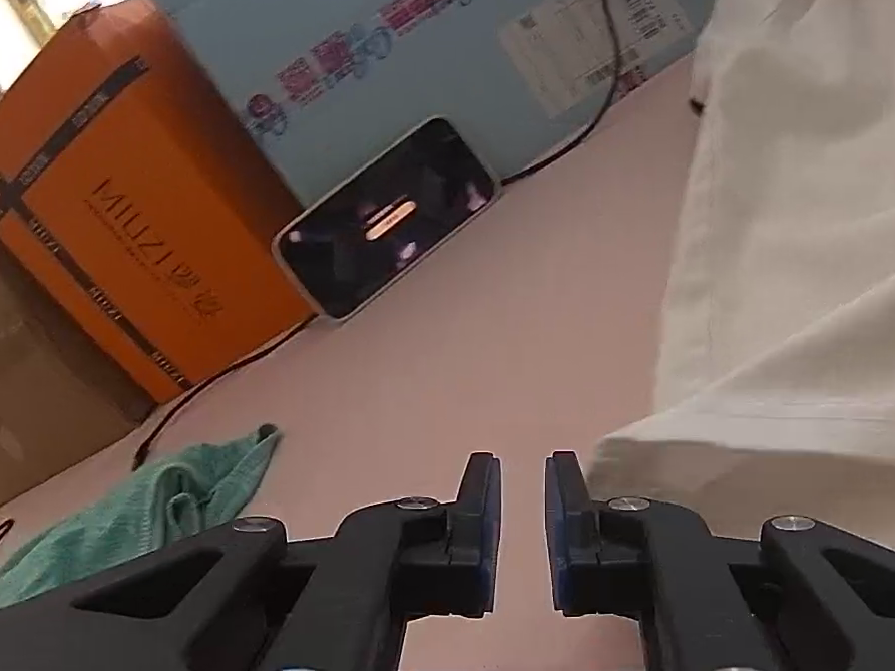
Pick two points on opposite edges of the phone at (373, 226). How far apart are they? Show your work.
Real size ≈ 14.8 cm
Edge pixels: (298, 285), (471, 150)
Size in pixels = √((471 − 298)² + (285 − 150)²) = 219 px
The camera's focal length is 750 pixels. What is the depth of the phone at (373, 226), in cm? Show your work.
Distance = focal length × real size / size in pixels = 750 × 14.8 / 219 = 50.7 cm
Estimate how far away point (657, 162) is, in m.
0.40
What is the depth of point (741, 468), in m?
0.15
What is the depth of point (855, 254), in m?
0.22
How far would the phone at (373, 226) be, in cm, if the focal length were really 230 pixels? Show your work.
Distance = focal length × real size / size in pixels = 230 × 14.8 / 219 = 15.5 cm
